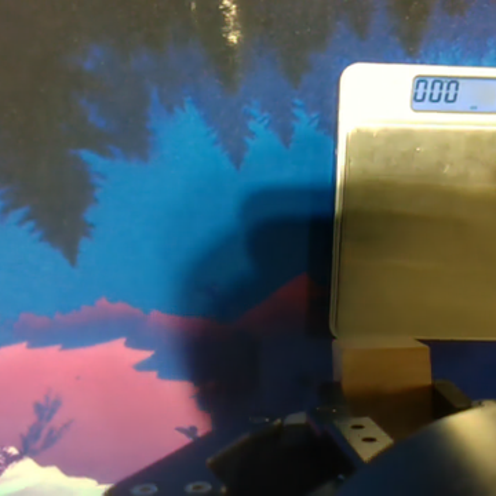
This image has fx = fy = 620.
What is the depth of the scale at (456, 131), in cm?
28.8
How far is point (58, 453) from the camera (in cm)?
31.2
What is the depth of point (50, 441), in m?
0.310
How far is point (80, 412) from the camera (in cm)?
30.7
